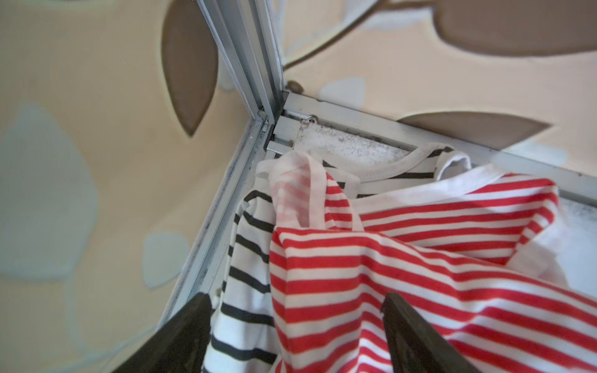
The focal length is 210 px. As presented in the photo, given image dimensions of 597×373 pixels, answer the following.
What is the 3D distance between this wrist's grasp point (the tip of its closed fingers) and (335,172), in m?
0.112

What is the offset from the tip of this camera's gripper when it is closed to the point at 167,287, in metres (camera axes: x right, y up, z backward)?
(-0.123, -0.039, -0.103)

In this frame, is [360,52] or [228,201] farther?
[228,201]

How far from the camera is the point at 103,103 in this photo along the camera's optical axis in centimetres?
10.6

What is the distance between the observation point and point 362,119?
22.0 centimetres

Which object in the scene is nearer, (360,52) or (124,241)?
(124,241)

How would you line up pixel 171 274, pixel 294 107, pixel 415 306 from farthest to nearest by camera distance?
pixel 294 107, pixel 171 274, pixel 415 306

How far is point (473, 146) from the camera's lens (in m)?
0.201

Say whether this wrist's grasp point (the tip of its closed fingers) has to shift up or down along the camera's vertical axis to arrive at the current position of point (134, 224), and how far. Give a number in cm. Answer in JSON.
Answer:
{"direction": "up", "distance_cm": 2.6}

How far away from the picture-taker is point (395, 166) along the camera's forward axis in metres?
0.184

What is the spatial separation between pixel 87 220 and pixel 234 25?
0.146 metres

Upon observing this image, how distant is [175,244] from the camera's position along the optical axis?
19.0 centimetres

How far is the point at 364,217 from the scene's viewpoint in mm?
157

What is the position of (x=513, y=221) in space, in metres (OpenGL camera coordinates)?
(0.144, -0.022, -0.139)

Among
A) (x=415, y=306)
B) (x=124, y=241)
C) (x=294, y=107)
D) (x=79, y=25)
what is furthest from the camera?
(x=294, y=107)

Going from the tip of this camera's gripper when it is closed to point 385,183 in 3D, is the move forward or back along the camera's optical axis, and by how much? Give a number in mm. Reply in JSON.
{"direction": "forward", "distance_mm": 83}

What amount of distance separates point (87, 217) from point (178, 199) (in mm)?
65

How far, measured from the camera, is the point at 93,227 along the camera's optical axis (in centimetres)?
11.8

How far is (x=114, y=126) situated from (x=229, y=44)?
10.1 centimetres

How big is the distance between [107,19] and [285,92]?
0.527ft

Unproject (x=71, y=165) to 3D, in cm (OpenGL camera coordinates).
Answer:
(-10.9, 1.0, -10.0)

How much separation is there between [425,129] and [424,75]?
0.201 feet

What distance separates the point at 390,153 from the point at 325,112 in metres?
0.080

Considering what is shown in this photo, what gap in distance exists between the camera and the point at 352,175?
0.589ft

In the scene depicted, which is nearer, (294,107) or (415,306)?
(415,306)

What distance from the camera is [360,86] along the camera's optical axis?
200 mm

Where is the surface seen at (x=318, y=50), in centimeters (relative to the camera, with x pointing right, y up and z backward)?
(1.8, 11.1, -18.2)
